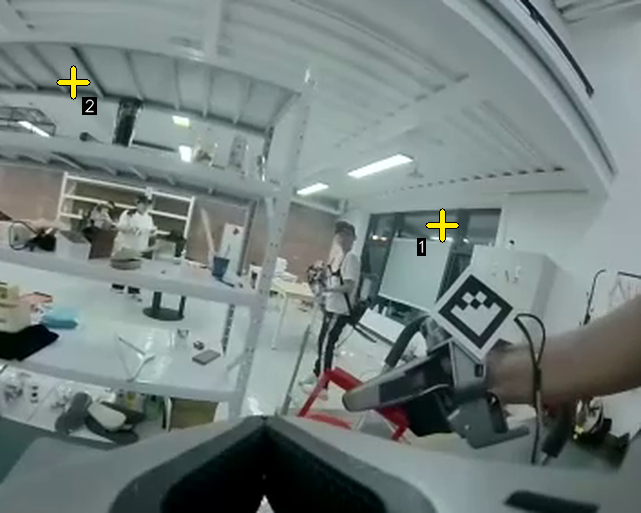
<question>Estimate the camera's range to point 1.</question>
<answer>457.8 cm.</answer>
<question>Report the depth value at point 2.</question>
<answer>92.8 cm.</answer>
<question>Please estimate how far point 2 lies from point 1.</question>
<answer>489.9 cm.</answer>
